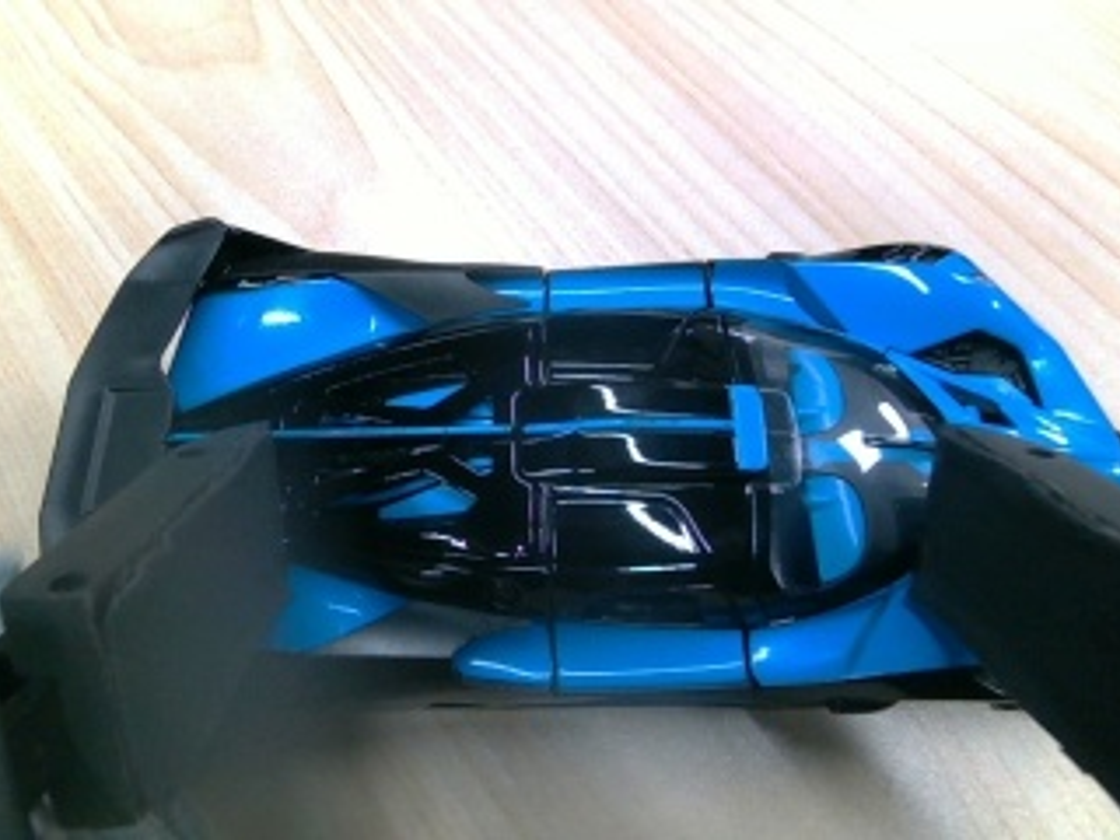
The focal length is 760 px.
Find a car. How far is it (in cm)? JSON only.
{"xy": [607, 453], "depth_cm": 9.4}
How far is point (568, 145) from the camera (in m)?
0.158
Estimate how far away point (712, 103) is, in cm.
16.1
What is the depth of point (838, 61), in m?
0.164
